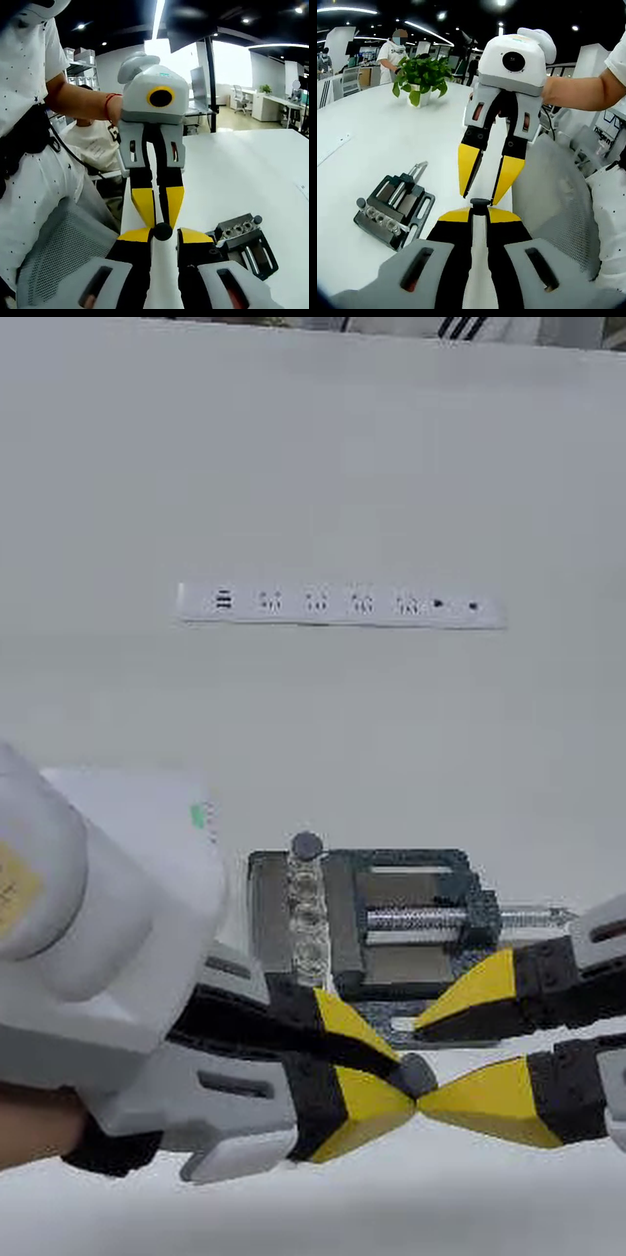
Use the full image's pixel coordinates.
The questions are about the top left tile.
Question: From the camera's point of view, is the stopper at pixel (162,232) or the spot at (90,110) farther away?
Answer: spot at (90,110)

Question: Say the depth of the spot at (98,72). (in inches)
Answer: 142.9

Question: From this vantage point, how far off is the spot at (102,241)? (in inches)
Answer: 9.4

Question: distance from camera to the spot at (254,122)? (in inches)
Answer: 108.7

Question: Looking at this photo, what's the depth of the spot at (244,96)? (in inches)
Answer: 125.7

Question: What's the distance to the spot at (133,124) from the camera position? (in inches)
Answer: 6.5

